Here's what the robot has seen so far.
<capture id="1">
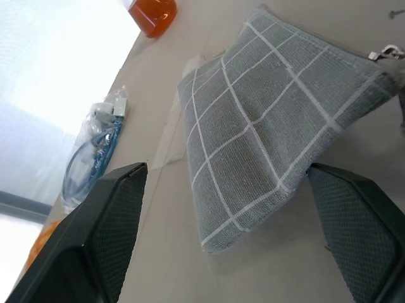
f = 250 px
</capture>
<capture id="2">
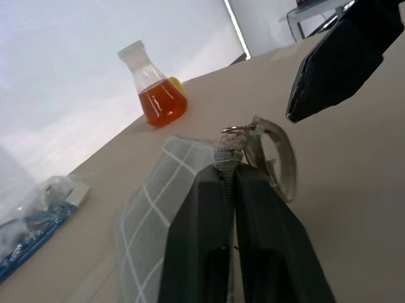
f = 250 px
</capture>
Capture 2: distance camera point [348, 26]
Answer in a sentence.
It's 0.118m away.

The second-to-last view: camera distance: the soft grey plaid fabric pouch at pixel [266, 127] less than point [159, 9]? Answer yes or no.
Yes

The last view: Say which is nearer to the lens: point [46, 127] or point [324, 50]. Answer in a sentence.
Point [324, 50] is closest.

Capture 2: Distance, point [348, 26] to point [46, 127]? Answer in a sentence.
That's roughly 0.830m.

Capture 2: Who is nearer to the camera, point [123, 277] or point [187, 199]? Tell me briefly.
Closer: point [187, 199]

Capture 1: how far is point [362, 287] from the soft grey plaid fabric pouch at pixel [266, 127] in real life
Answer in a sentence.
I'd say 0.081m.

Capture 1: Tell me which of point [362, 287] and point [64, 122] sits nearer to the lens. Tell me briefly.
point [362, 287]

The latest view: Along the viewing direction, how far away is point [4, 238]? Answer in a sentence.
I'd say 0.384m.

